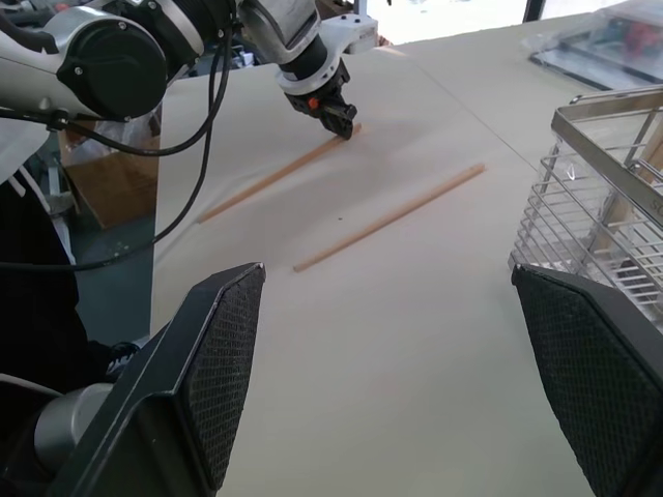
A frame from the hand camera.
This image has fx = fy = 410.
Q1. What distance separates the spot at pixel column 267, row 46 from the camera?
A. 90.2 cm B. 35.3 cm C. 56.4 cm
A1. B.

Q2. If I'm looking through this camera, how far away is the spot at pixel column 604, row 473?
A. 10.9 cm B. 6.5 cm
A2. B.

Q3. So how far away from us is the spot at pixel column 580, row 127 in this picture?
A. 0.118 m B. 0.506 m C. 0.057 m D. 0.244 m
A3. D.

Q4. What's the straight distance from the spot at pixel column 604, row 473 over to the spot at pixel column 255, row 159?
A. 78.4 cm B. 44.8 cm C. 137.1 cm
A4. B.

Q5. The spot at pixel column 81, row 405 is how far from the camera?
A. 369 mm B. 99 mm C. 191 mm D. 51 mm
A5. A.

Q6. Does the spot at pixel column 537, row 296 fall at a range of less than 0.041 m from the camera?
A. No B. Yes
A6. A.

